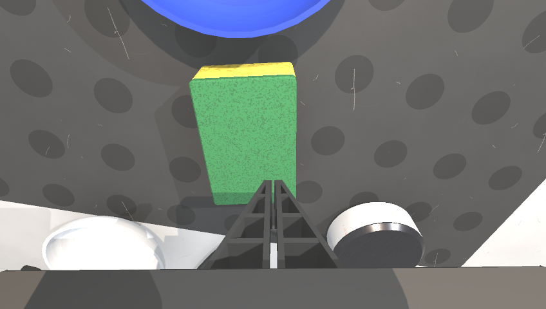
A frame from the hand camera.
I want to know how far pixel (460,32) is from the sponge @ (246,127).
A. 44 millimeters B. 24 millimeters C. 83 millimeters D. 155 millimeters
D.
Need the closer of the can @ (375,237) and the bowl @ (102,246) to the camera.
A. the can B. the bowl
A.
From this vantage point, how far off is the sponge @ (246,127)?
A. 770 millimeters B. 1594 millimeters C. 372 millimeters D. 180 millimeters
D.
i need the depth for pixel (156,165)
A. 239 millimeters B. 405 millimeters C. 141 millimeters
A.
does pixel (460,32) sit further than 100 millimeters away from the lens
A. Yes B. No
A.
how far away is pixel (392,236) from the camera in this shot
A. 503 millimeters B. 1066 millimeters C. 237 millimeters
C.
